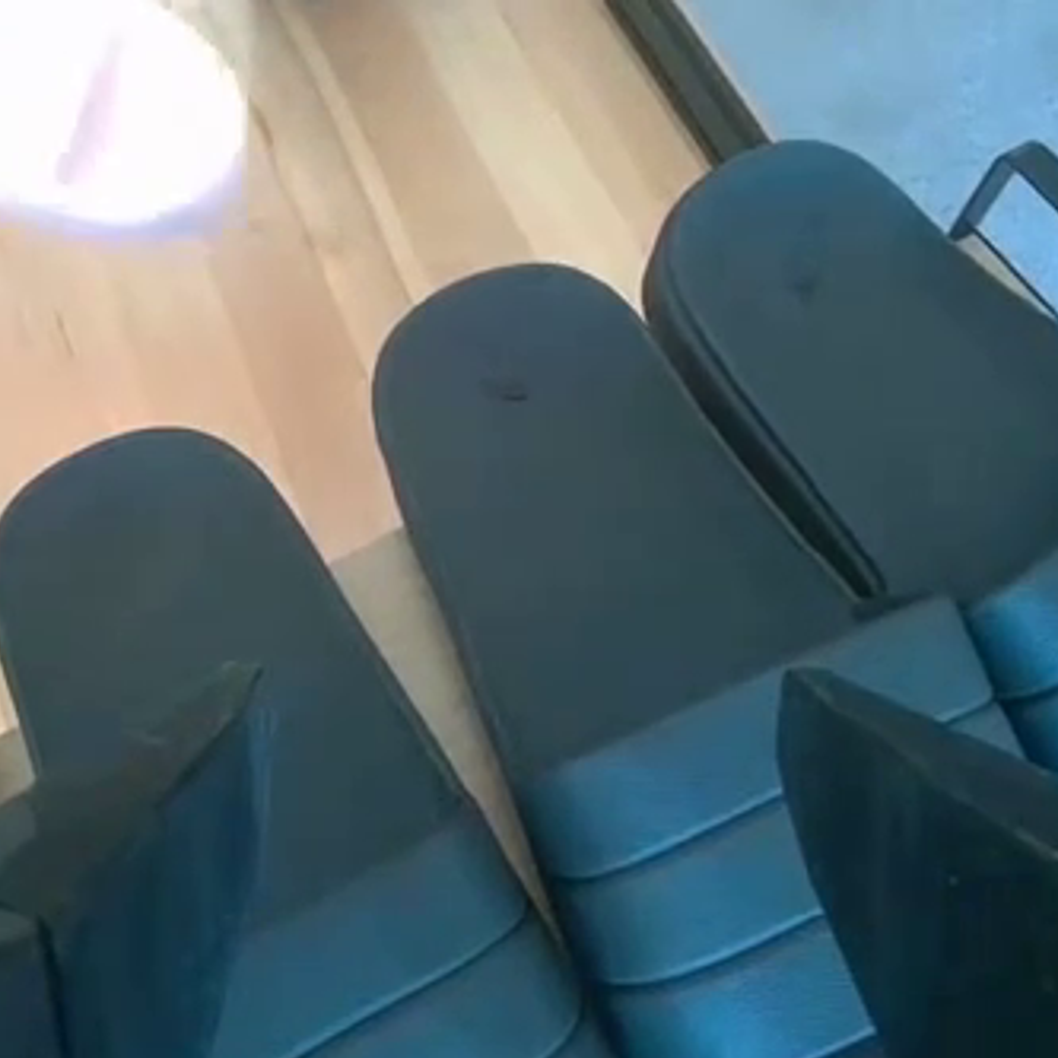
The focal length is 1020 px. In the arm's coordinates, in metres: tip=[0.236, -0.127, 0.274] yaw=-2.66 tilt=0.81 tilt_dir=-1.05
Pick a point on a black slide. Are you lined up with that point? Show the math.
Black slide: at (633, 589)
Going straight down, the gripper lands at: (508, 874)
Gap right in the picture ≈ 0.030 m
Gap up in the picture ≈ 0.064 m
Picture right, in the arm's axes = (cos(yaw), sin(yaw)) = (cos(-2.66), sin(-2.66)) = (-0.886, -0.463)
Picture up, in the arm's axes = (-sin(yaw), cos(yaw)) = (0.463, -0.886)
Move = gap right · picture right + gap up · picture up = 0.030 · (-0.886, -0.463) + 0.064 · (0.463, -0.886) = (0.003, -0.071) m
Target = tip + move = (0.236, -0.127) + (0.003, -0.071) = (0.239, -0.198) m
Distance to move = √(0.003² + (-0.071)²) = 0.071 m
Lined up (within 0.02 m)? 0.071 ≥ 0.02, so no
